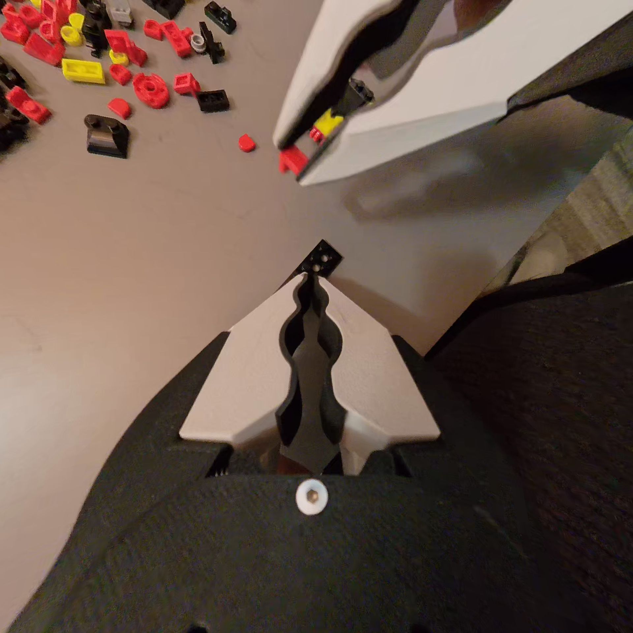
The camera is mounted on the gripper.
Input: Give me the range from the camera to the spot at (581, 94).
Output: 14.1 centimetres
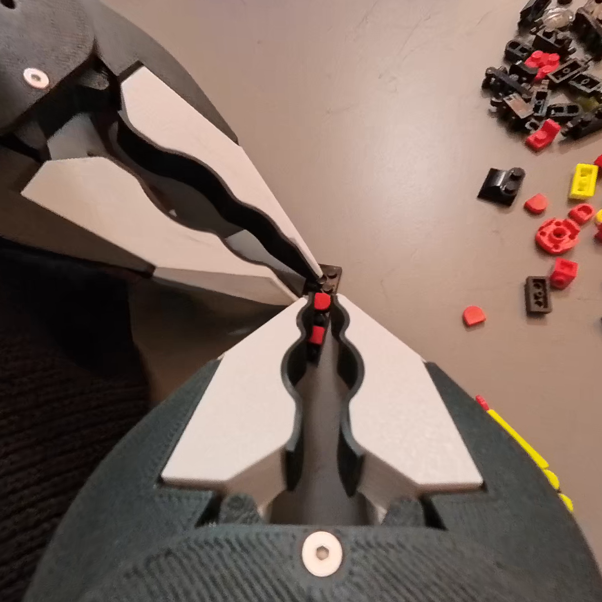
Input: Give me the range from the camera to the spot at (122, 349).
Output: 17.4 centimetres
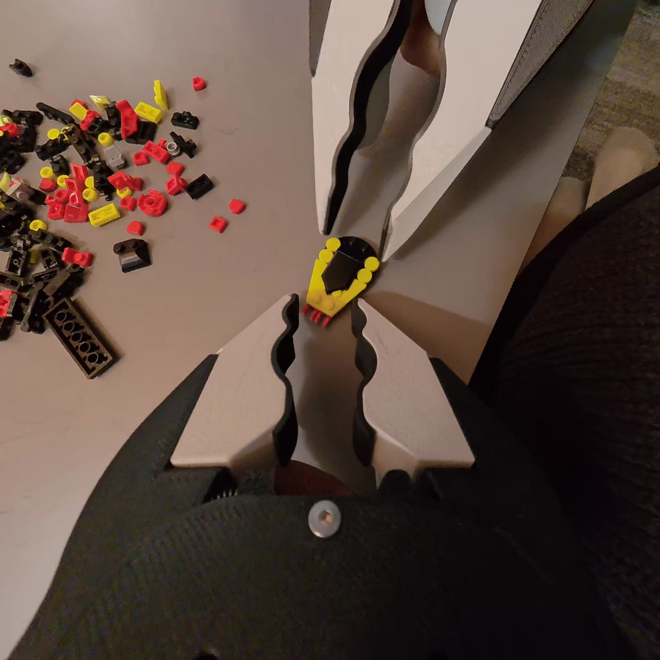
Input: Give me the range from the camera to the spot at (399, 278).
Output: 15.9 centimetres
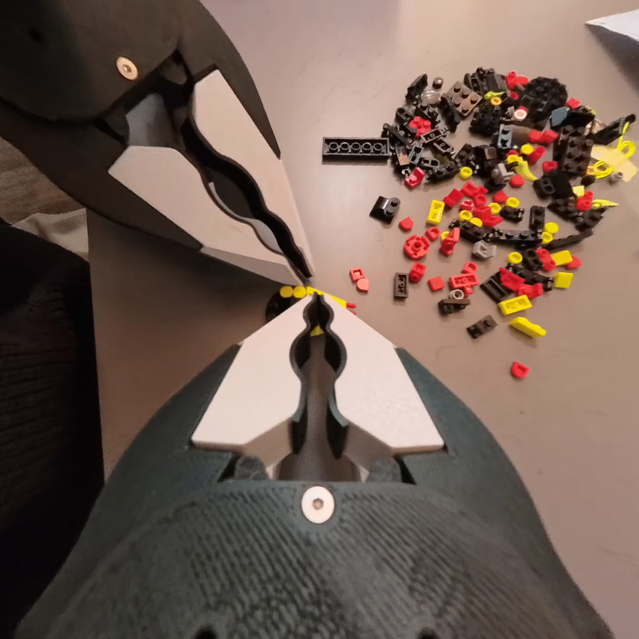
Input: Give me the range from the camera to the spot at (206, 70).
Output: 11.0 centimetres
